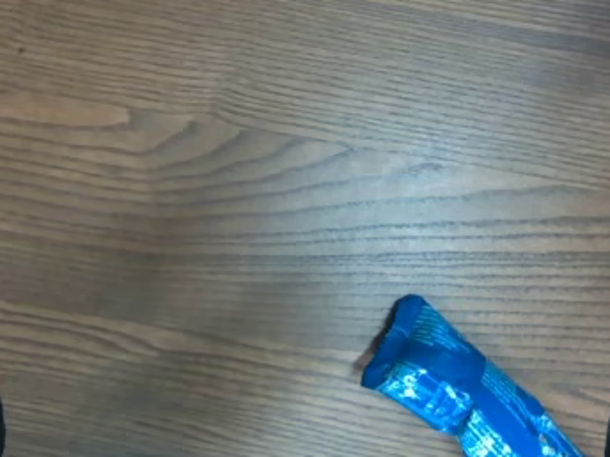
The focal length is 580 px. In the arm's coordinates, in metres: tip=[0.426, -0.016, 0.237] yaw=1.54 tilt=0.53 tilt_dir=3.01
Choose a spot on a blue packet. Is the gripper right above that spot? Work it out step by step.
Blue packet: pixel (428, 369)
Where the gripper would land: (273, 298)
Gap right in the picture ≈ 0.082 m
Gap up in the picture ≈ -0.034 m
Picture right, in the arm's axes = (cos(yaw), sin(yaw)) = (cos(1.54), sin(1.54)) = (0.031, 1.000)
Picture up, in the arm's axes = (-sin(yaw), cos(yaw)) = (-1.000, 0.031)
Move = gap right × picture right + gap up × picture up = 0.082 × (0.031, 1.000) + (-0.034) × (-1.000, 0.031) = (0.037, 0.081) m
Target = tip + move = (0.426, -0.016) + (0.037, 0.081) = (0.463, 0.065) m
Length of the move = √(0.037² + 0.081²) = 0.089 m
Lined up (within 0.02 m)? 0.089 ≥ 0.02, so no
